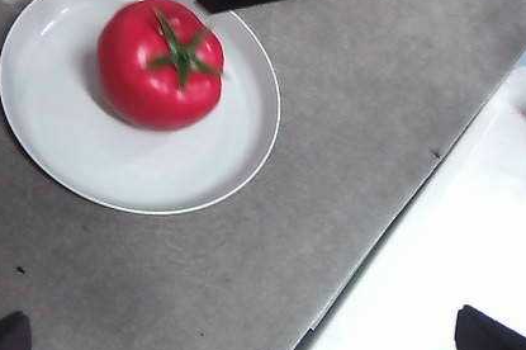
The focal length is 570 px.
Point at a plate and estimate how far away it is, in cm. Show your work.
Location: (71, 136)
Endpoints: (22, 12), (254, 173)
Size in the image = sqrt((254 - 22)^2 + (173 - 12)^2) = 282 px
Actual size ≈ 18.8 cm
Depth = focal length * actual size / size in the image = 570 * 18.8 / 282 = 38.0 cm
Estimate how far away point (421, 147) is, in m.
0.463
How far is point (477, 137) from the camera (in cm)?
48.7
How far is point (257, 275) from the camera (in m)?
0.380
